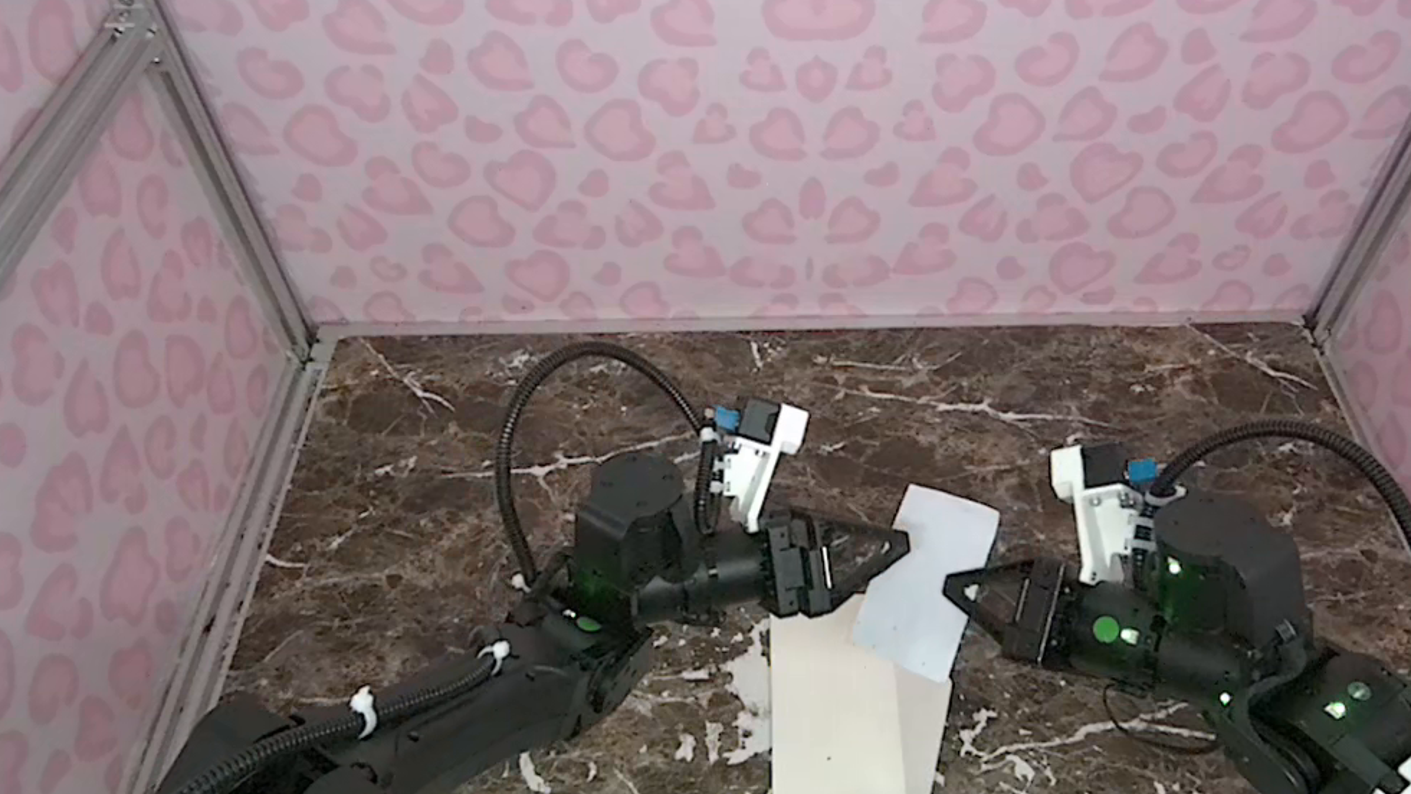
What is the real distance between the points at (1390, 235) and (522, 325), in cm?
95.6
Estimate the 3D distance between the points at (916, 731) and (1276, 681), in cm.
38.3
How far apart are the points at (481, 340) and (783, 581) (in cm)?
66.0
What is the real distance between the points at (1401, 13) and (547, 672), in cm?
95.9
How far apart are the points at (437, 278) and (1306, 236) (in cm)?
97.2
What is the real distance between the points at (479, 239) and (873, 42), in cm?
47.1
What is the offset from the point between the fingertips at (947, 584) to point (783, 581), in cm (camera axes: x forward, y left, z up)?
-3.4, 11.3, 0.7
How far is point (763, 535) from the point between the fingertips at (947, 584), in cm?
13.3
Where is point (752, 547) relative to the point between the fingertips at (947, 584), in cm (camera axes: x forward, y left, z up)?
-1.3, 13.3, 2.7
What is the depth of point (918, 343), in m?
1.219
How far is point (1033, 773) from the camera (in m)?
0.902
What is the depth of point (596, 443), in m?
1.131
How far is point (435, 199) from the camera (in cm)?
113.8
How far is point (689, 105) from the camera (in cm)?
105.8
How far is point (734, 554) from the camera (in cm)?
71.8
